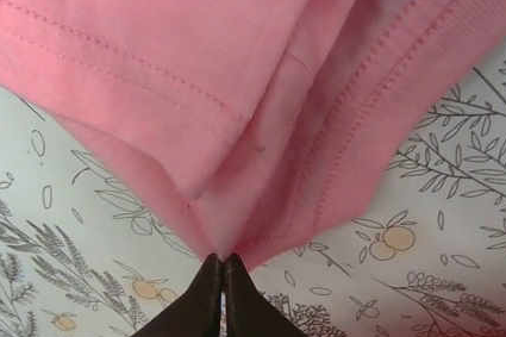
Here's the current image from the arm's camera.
**Question:** how far forward along the approach axis is the fabric at pixel (249, 83) relative to the finger tips
Answer in mm. Tell me briefly.
**Answer:** Estimated 15 mm.

**Question:** To get my fingers lined up with the fabric at pixel (249, 83), which way and how far do I move sideways? Answer in mm. Tell me briefly.
**Answer:** Approximately 7 mm right.

